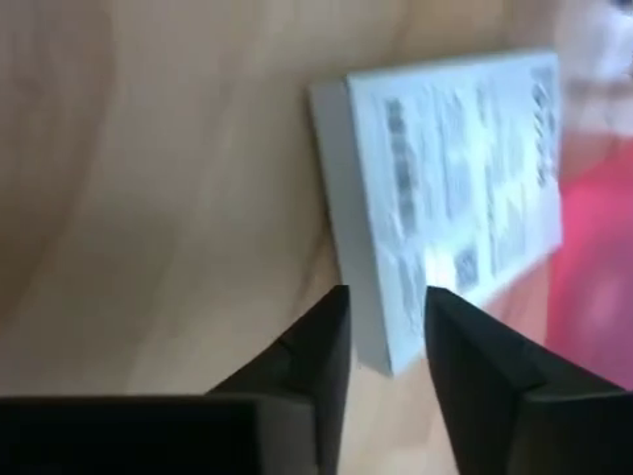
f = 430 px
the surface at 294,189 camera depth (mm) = 113
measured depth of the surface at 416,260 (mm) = 118
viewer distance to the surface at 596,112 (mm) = 228
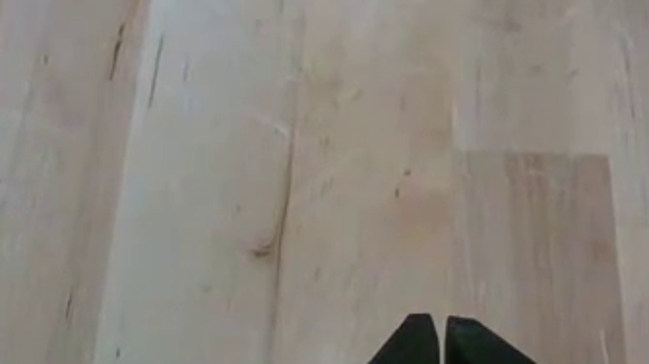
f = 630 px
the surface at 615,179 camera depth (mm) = 163
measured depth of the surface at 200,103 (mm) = 182
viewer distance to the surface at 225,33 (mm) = 190
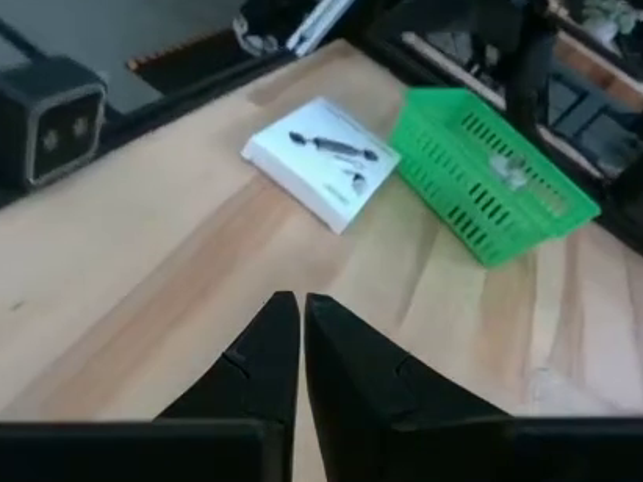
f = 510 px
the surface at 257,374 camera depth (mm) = 69
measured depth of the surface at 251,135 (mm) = 345
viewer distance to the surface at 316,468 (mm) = 211
